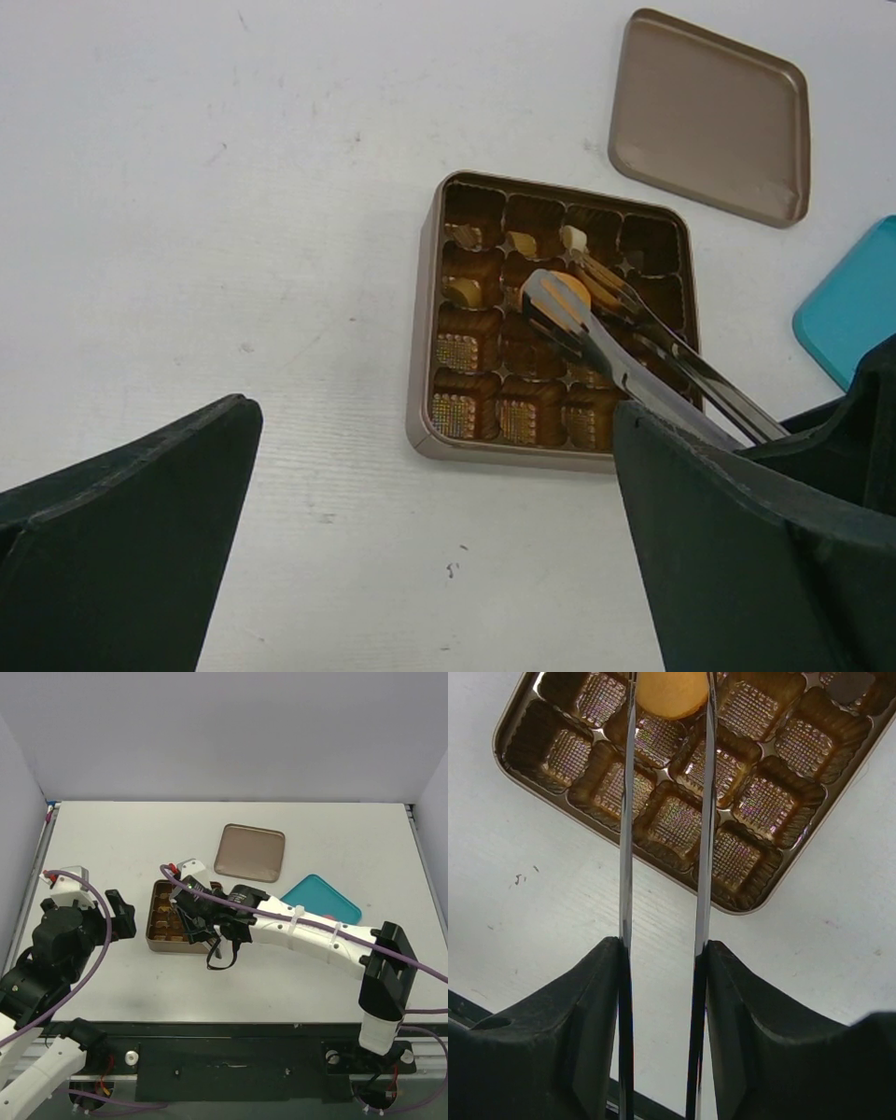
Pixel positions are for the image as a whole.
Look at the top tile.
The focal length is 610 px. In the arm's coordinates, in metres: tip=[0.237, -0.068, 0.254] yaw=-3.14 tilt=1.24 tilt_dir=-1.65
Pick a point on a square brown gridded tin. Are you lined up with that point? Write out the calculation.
Square brown gridded tin: pixel (426, 349)
Where the gripper would land, going straight down: (355, 502)
Gap right in the picture ~ 0.034 m
Gap up in the picture ~ 0.088 m
Picture right, in the arm's axes = (cos(yaw), sin(yaw)) = (cos(-3.14), sin(-3.14)) = (-1.000, -0.002)
Picture up, in the arm's axes = (-sin(yaw), cos(yaw)) = (0.002, -1.000)
Move = gap right * picture right + gap up * picture up = 0.034 * (-1.000, -0.002) + 0.088 * (0.002, -1.000) = (-0.034, -0.088) m
Target = tip + move = (0.237, -0.068) + (-0.034, -0.088) = (0.203, -0.156) m
Length of the move = sqrt((-0.034)**2 + (-0.088)**2) = 0.094 m
Lined up (within 0.02 m)? 0.094 >= 0.02, so no
